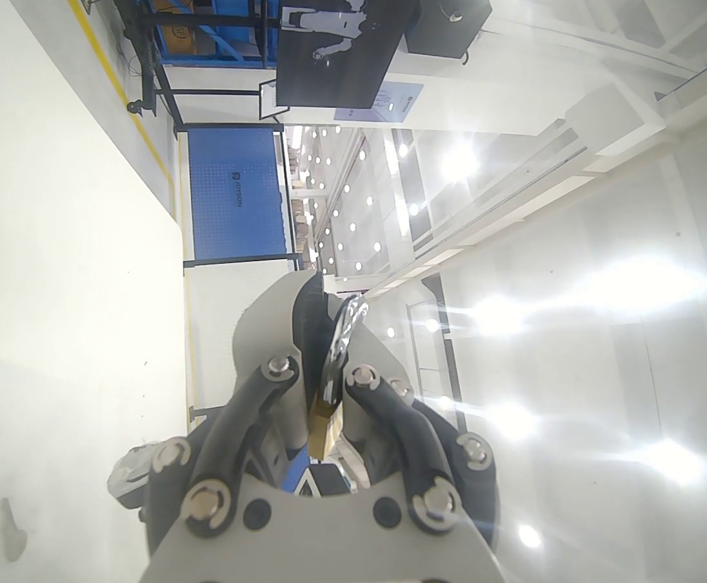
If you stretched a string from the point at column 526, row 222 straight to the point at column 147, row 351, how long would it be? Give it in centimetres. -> It comes to 610.0 centimetres.
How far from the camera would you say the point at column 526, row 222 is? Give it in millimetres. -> About 5421 millimetres from the camera.
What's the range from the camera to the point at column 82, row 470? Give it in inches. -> I'd say 9.7 inches.
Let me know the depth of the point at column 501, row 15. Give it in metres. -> 3.116 metres, roughly.
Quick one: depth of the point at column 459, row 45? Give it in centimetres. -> Looks like 294.4 centimetres.
